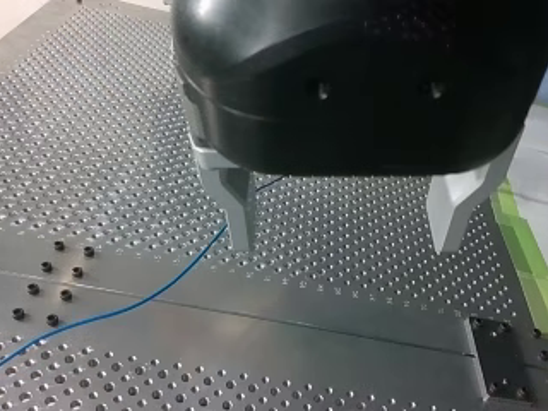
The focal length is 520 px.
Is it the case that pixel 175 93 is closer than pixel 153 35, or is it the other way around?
pixel 175 93

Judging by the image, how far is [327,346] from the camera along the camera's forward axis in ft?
1.678

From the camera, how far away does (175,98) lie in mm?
821

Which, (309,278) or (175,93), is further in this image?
(175,93)

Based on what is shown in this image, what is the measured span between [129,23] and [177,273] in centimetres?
62.8

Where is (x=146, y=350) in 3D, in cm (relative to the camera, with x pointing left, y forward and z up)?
(11.5, 47.6, -13.1)

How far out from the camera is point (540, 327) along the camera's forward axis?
1.905 ft

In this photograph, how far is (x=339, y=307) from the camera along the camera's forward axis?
1.815 ft

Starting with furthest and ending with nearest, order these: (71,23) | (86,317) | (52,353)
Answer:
(71,23) → (86,317) → (52,353)

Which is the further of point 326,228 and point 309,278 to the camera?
point 326,228

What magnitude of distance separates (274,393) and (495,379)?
0.227 m

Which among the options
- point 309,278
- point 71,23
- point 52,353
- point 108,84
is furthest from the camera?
point 71,23

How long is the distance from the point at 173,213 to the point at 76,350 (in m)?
0.204

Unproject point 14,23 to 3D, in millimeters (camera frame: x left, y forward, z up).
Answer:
(471, 990, 332)

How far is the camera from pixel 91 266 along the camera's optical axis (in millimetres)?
540

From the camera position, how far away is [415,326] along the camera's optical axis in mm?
551

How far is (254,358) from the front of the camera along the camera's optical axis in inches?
19.17

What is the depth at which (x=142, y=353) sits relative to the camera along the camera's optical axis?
0.472 metres

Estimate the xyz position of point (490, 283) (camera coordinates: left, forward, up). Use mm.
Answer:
(-266, 625, -96)

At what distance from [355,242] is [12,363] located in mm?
383

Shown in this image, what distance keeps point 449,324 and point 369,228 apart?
0.161 meters

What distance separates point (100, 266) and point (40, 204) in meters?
0.115

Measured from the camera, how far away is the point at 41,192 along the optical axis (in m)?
0.610
